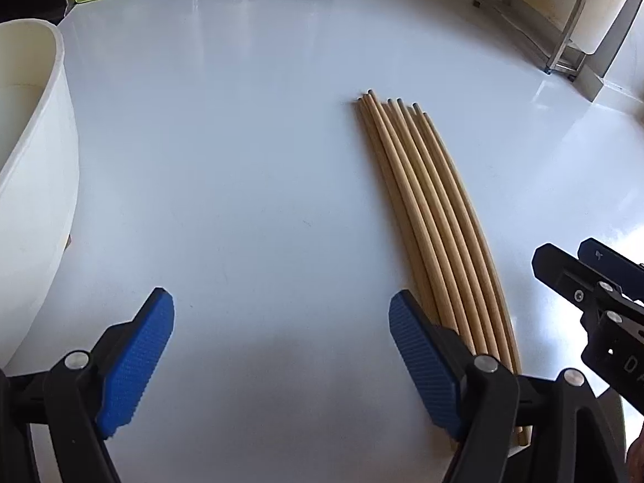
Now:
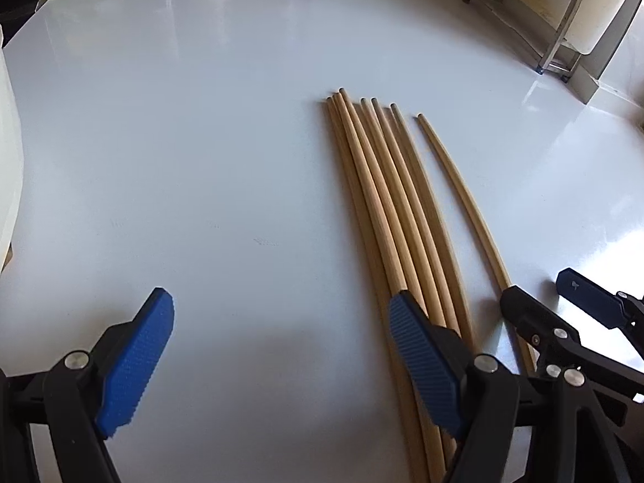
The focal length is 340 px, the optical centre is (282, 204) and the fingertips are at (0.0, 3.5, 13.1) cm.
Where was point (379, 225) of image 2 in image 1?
[414, 216]
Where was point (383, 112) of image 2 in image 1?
[408, 111]
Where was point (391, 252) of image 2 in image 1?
[427, 242]
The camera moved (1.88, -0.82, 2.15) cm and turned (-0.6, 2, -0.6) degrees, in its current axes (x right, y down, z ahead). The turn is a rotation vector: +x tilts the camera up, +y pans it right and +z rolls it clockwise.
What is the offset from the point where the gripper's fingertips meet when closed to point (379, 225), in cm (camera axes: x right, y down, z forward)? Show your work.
Same point in image 1: (414, 216)
Lens distortion: too large to triangulate
Depth by eye ≈ 16.2 cm
Right of the camera ≈ 4.8 cm
Down from the camera ≈ 1.0 cm
Offset = (right, down, depth) - fingertips = (4.8, 1.0, 16.2) - (0.0, 3.5, 13.1) = (4.8, -2.5, 3.1) cm
Between the fingers? no
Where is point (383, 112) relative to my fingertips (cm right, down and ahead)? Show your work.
Same point in image 1: (408, 111)
Lens distortion: too large to triangulate
Depth by eye ≈ 22.7 cm
Right of the camera ≈ 7.2 cm
Down from the camera ≈ -6.6 cm
Offset = (right, down, depth) - fingertips = (7.2, -6.6, 22.7) - (0.0, 3.5, 13.1) = (7.2, -10.1, 9.6) cm
Between the fingers? no
